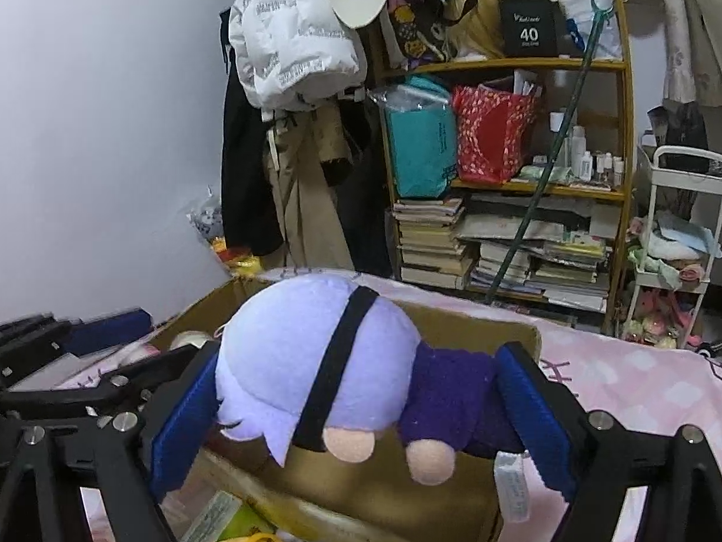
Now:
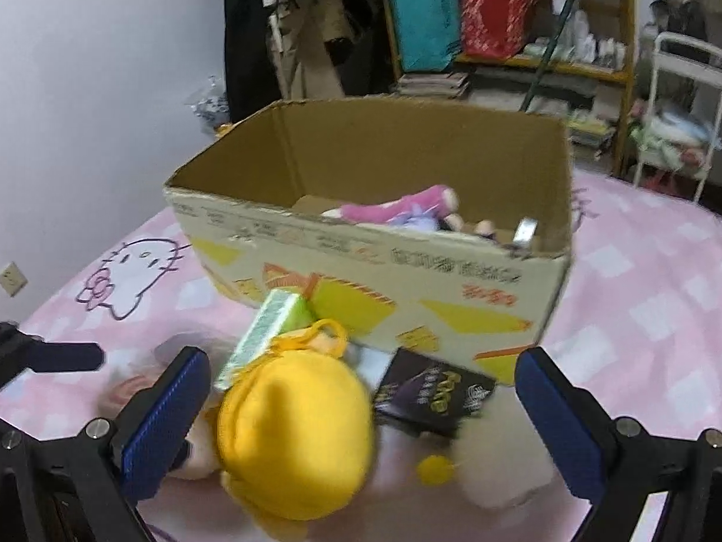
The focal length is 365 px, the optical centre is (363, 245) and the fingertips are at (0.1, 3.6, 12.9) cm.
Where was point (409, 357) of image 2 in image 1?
out of view
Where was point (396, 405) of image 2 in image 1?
out of view
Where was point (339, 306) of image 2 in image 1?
[278, 521]
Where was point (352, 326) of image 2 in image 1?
[293, 534]
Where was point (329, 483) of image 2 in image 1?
out of view
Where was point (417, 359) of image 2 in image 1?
out of view
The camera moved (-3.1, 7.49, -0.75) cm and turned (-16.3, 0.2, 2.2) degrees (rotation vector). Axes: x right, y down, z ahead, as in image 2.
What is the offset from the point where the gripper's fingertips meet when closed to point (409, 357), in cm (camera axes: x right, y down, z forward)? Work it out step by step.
Match in image 1: out of view, so can't triangulate
Estimated depth ≈ 20.4 cm
Right of the camera ≈ 2.7 cm
Down from the camera ≈ 6.5 cm
Offset = (right, down, depth) − fingertips = (2.7, 6.5, 20.4) − (0.1, 3.6, 12.9) = (2.6, 2.9, 7.5) cm
Between the fingers? no
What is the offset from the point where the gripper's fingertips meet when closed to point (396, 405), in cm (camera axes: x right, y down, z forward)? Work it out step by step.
Match in image 1: out of view, so can't triangulate
Estimated depth ≈ 18.2 cm
Right of the camera ≈ 1.8 cm
Down from the camera ≈ 8.6 cm
Offset = (right, down, depth) − fingertips = (1.8, 8.6, 18.2) − (0.1, 3.6, 12.9) = (1.7, 5.0, 5.3) cm
Between the fingers? no
